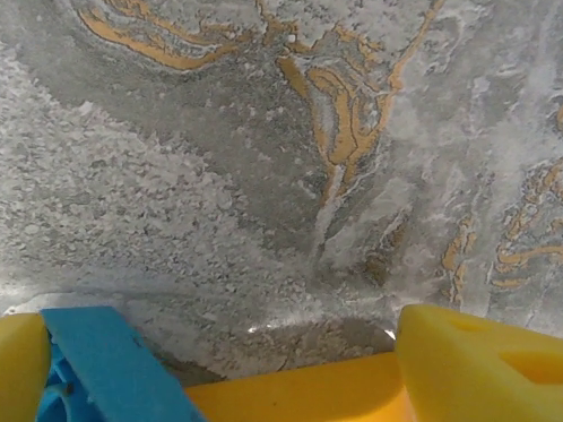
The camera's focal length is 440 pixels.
**Question:** Is the blue lego @ column 97, row 377 sitting left or right of the fingertips?
**Answer:** left

**Question:** Relative to my fingertips, how far to the side is the yellow lego @ column 306, row 402?
**Answer:** right by 1.8 centimeters

**Question:** What's the camera's distance to the blue lego @ column 97, row 377?
**Answer:** approximately 8.3 centimeters

**Question:** In camera terms, does the TCP go up or down to point at the yellow lego @ column 306, row 402?
**Answer:** down

